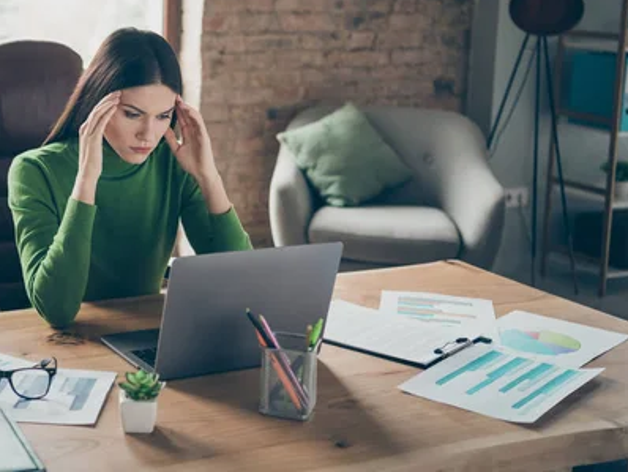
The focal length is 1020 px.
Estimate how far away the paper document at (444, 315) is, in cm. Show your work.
Opposite edges: (379, 305), (496, 320)
Physical size across the view ~ 22.2 cm
Apparent size = sqrt((496 - 379)**2 + (320 - 305)**2) = 118 px
Distance = focal length * physical size / apparent size = 1020 * 22.2 / 118 = 191.9 cm
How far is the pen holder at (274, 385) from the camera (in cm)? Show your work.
Opposite edges: (290, 333), (287, 419)
Physical size across the view ~ 12.0 cm
Apparent size = sqrt((290 - 287)**2 + (419 - 333)**2) = 86 px
Distance = focal length * physical size / apparent size = 1020 * 12.0 / 86 = 142.3 cm
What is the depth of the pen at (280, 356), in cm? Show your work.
Opposite edges: (253, 312), (305, 413)
Physical size across the view ~ 15.8 cm
Apparent size = sqrt((305 - 253)**2 + (413 - 312)**2) = 114 px
Distance = focal length * physical size / apparent size = 1020 * 15.8 / 114 = 141.4 cm
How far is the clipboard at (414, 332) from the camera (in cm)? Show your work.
Opposite edges: (331, 303), (485, 336)
Physical size across the view ~ 27.2 cm
Apparent size = sqrt((485 - 331)**2 + (336 - 303)**2) = 157 px
Distance = focal length * physical size / apparent size = 1020 * 27.2 / 157 = 176.7 cm
